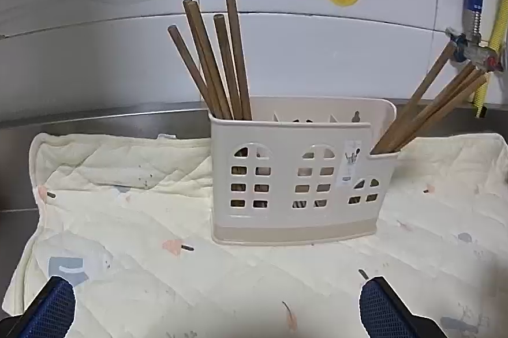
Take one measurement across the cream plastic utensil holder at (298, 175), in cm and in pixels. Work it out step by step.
Physical span ≈ 15.4 cm
Edge pixels: (303, 97), (306, 242)
Span in the image = sqrt((306 - 303)^2 + (242 - 97)^2) = 145 px
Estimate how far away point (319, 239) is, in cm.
37.4
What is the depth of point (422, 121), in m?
0.304
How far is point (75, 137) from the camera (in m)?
0.376
